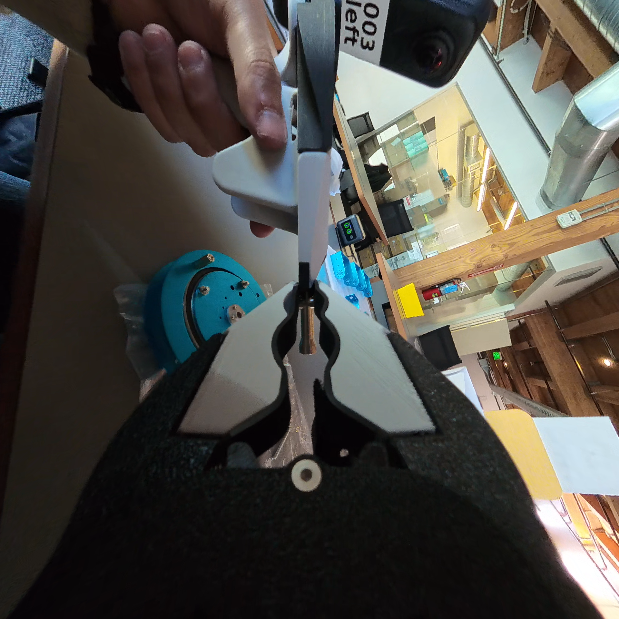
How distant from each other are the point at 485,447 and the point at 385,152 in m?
5.950

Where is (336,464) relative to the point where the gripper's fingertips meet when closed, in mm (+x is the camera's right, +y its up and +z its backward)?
(33, -197, -153)

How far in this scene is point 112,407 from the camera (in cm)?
14.4

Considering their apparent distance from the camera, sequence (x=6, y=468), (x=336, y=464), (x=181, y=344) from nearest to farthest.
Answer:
(x=6, y=468) → (x=181, y=344) → (x=336, y=464)

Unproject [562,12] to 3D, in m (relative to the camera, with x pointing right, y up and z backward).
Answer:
(2.546, 2.994, -2.614)

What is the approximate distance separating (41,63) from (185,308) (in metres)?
1.426

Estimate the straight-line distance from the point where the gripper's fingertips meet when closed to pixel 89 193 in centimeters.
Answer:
15.5

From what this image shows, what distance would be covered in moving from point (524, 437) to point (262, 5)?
1.484 metres

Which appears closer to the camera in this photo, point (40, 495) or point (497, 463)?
point (497, 463)

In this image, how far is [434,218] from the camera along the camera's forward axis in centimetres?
439.5

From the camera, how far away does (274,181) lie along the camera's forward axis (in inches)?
5.17

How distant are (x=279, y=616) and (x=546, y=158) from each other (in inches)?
208.88

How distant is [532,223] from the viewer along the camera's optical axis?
7.512 ft

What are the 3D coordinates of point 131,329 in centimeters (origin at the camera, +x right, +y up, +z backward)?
(-11.3, -1.2, -16.5)

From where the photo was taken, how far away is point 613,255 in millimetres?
3053

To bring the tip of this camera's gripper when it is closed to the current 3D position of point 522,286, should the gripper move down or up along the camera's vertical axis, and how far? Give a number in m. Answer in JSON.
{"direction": "up", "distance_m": 0.363}

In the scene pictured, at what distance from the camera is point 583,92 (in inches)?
82.85

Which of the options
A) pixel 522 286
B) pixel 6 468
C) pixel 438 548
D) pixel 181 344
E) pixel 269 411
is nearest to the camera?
pixel 438 548

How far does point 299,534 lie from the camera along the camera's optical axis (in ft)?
0.144

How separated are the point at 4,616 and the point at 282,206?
190 mm

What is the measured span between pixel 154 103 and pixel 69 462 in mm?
193

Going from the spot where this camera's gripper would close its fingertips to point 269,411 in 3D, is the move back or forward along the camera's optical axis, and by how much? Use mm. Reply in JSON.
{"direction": "back", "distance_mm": 84}

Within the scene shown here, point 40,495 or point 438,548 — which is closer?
point 438,548

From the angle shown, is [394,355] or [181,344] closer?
[394,355]

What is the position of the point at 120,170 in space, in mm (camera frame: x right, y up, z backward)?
(-141, 103, -193)

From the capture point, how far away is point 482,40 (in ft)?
13.625

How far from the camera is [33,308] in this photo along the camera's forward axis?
128 millimetres
